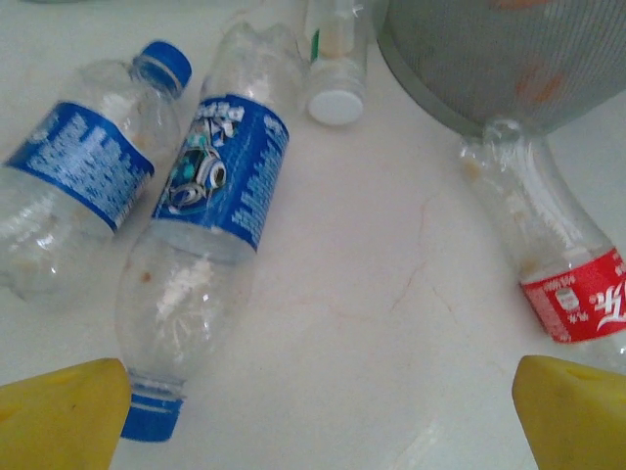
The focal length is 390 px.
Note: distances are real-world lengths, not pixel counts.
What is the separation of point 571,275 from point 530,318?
0.172 ft

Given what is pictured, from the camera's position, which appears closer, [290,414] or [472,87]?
[290,414]

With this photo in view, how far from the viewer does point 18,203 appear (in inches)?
6.56

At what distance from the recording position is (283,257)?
0.248m

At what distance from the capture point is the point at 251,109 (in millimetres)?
209

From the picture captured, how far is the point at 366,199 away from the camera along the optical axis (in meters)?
0.279

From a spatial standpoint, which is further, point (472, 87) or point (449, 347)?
point (472, 87)

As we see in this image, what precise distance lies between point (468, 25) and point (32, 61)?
0.289 meters

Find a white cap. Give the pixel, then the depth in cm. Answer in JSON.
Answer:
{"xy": [337, 92], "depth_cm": 25.3}

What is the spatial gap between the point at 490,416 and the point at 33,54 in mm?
379

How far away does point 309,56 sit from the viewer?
12.12 inches

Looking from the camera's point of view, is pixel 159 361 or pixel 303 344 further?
pixel 303 344

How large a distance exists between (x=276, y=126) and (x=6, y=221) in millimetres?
135

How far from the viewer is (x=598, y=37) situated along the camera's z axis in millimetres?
215

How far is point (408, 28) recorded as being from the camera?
1.040ft

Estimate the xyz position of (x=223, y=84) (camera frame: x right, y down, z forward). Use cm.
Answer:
(-5.0, -8.4, 21.4)

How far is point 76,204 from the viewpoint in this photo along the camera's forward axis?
0.572 feet

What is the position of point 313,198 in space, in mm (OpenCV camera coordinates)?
(0, -25, 267)
